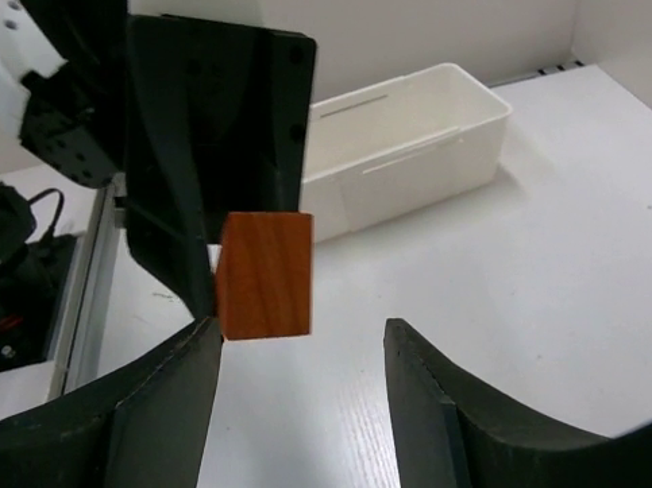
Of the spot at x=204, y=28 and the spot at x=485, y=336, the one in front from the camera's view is the spot at x=204, y=28.
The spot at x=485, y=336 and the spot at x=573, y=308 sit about 8.7 cm from each other.
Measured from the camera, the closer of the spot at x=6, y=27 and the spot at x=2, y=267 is the spot at x=6, y=27.
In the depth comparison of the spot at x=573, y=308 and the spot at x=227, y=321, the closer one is the spot at x=227, y=321.
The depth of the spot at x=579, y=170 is 61.9 cm.
